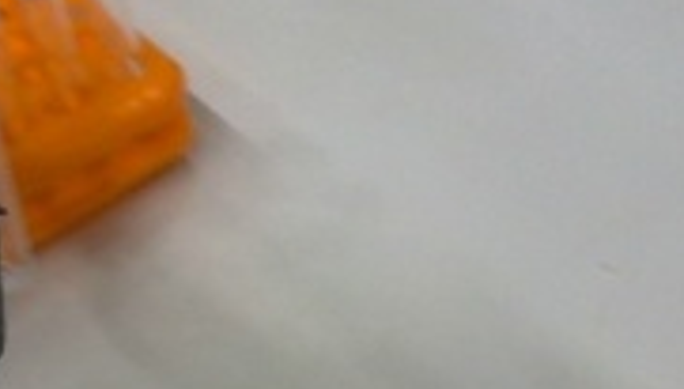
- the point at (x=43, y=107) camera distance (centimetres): 28
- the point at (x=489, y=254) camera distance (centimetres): 29
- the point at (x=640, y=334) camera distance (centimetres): 26
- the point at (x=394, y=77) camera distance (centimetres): 35
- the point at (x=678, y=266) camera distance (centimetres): 28
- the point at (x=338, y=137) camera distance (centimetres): 33
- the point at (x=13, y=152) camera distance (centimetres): 26
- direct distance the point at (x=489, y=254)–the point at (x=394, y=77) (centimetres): 10
